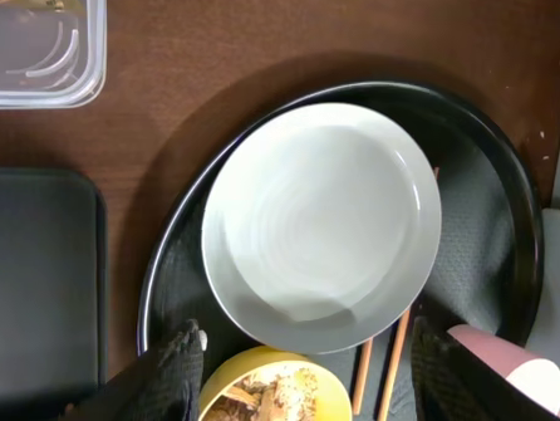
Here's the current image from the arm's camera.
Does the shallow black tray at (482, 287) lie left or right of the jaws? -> right
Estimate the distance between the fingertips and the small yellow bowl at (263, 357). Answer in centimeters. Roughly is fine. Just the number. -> 22
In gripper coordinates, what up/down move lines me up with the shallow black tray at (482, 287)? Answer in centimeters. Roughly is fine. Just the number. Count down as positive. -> 18
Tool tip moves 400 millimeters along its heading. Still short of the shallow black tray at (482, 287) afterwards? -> nope
